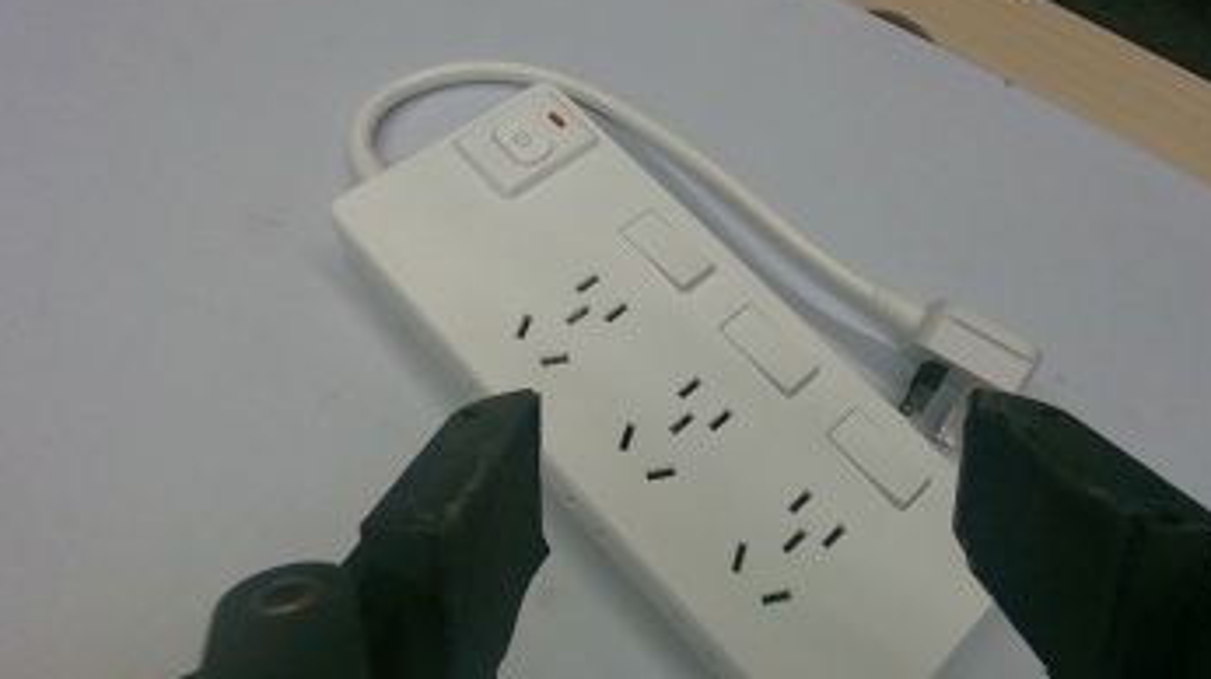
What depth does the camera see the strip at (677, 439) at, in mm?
209 millimetres
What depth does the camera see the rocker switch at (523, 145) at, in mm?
240 millimetres
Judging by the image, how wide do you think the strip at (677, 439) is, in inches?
3.5 inches
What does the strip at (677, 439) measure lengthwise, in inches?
8.2 inches
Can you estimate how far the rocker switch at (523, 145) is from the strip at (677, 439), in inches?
4.2 inches
